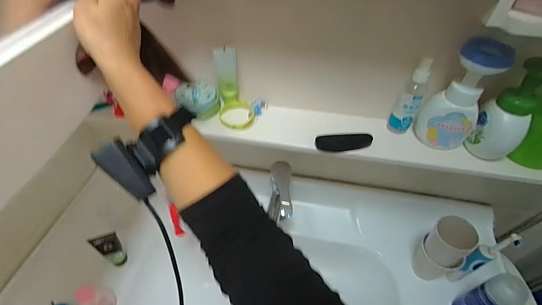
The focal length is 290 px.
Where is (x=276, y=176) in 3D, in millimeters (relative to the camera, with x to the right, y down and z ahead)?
(12, 52, 611)

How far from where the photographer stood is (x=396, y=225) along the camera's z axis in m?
0.722

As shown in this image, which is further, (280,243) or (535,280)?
(535,280)

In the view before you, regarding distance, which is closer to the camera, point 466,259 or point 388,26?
point 388,26

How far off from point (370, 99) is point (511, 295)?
0.387 metres

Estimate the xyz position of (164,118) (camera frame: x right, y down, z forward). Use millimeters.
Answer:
(-111, -35, 297)

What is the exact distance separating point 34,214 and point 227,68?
0.540 meters

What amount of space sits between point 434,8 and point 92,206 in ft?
2.506

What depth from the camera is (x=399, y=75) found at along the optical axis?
1.541 ft

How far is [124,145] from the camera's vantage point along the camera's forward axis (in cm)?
30.0

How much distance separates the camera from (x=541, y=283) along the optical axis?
86.5 centimetres

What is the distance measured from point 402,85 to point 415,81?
22 millimetres

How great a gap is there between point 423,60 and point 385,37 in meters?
0.084

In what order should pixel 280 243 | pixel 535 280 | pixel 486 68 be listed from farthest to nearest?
pixel 535 280, pixel 486 68, pixel 280 243

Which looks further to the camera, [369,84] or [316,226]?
[316,226]

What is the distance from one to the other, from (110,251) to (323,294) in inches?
20.51

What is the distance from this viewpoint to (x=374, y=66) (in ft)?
1.696

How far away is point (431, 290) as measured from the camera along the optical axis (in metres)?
0.647

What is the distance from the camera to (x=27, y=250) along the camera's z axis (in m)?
0.622

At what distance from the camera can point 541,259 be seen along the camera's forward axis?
79.5 centimetres

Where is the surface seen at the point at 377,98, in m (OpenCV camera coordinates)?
(0.195, -0.098, 0.523)

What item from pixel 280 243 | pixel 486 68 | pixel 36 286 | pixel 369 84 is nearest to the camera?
pixel 280 243

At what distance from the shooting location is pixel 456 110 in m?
0.435
